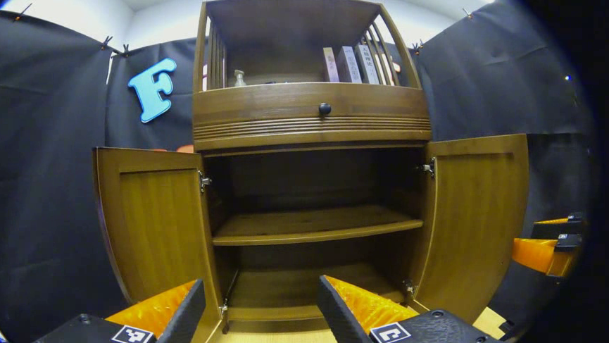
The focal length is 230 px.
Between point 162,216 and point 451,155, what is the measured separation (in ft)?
1.662

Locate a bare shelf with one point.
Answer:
(312, 226)

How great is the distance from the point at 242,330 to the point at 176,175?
476 millimetres

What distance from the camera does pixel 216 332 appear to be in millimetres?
374

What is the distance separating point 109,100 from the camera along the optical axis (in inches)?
27.33

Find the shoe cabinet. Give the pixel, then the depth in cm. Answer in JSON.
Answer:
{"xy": [312, 138], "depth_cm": 39.3}

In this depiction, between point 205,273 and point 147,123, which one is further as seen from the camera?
point 147,123

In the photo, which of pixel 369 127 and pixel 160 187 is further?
pixel 369 127

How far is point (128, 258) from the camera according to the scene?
18.5 cm

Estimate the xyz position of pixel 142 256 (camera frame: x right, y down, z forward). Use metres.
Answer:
(-0.203, 0.124, 0.214)

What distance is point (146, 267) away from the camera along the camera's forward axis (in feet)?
0.713

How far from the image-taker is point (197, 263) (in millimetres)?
351

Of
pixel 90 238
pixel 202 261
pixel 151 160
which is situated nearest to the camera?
pixel 151 160

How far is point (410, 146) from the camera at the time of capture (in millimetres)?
433

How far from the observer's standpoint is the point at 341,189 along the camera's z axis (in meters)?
0.787

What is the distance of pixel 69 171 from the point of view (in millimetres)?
491

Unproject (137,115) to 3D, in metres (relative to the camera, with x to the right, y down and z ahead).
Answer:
(-0.688, -0.287, 0.736)

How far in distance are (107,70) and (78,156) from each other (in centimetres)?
51.2

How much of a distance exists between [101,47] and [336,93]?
1.139 m

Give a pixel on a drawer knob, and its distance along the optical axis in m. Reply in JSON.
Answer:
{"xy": [324, 109], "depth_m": 0.392}
